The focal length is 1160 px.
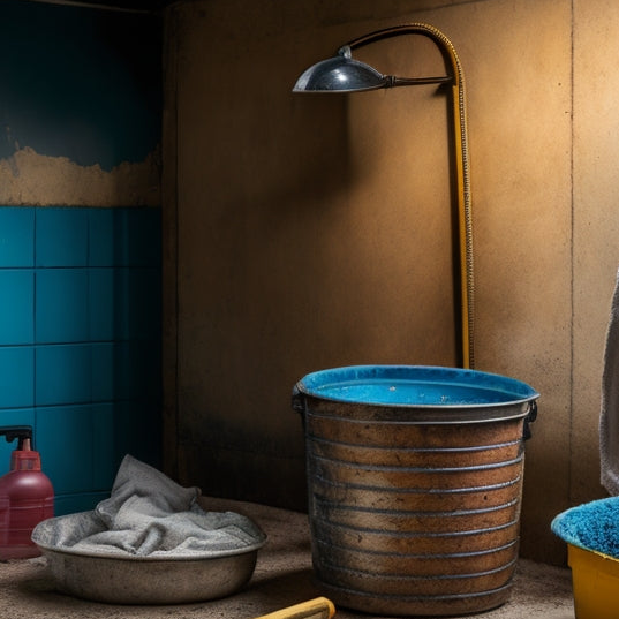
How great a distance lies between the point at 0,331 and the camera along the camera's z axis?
4.10m

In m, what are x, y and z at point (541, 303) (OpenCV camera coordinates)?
(0.70, -0.02, 3.53)

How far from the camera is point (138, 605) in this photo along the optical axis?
312cm

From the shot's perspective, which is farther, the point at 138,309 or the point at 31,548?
the point at 138,309

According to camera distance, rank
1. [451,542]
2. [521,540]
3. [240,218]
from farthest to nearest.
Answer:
[240,218]
[521,540]
[451,542]

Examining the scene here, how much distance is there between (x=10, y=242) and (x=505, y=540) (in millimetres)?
2069

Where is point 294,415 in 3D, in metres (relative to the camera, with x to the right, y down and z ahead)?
(-0.05, 0.39, 4.21)

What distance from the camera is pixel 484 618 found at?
308 centimetres

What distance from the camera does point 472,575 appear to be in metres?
3.07

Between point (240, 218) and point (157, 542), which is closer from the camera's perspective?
point (157, 542)

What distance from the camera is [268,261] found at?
4.25 m

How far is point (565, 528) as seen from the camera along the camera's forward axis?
2.90 metres

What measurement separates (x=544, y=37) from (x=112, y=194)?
5.70 ft

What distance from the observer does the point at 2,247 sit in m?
4.10

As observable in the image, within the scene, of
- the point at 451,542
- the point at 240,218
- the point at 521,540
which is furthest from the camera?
the point at 240,218

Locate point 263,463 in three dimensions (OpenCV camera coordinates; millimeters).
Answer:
(-173, 578, 4308)

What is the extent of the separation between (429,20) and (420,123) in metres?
0.33

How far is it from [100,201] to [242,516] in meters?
1.49

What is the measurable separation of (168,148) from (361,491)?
1.97 metres

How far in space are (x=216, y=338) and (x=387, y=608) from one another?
1617 millimetres

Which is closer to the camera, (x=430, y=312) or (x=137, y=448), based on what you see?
(x=430, y=312)

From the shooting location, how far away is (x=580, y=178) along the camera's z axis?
3.43 metres

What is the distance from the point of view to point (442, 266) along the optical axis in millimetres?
3761
